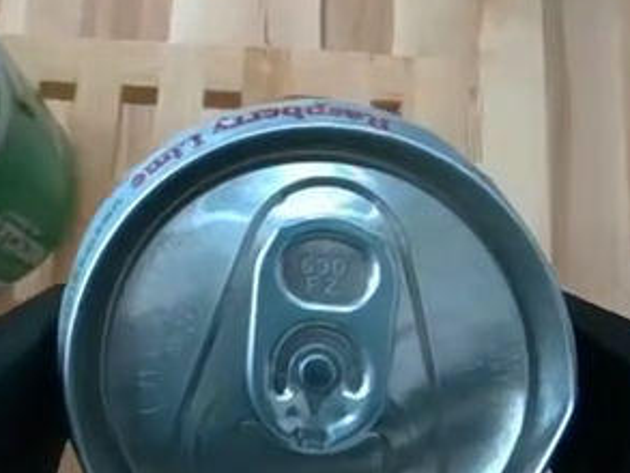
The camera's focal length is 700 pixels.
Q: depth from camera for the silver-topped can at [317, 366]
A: 8.2 cm
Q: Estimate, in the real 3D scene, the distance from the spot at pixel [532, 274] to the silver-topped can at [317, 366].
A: 2.8 cm
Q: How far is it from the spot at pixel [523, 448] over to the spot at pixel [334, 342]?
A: 2.5 cm
